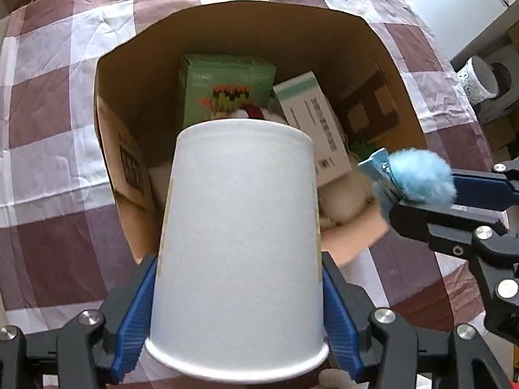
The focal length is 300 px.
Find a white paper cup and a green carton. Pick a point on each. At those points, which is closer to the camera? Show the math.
White paper cup: pixel (238, 291), depth ≈ 8.4 cm
Green carton: pixel (214, 84), depth ≈ 23.9 cm
Compare the depths: 8.4 < 23.9
Closer: white paper cup
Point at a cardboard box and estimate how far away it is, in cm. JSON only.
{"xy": [300, 38], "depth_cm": 24.9}
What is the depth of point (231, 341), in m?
0.078
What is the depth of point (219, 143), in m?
0.101
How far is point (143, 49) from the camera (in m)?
0.207
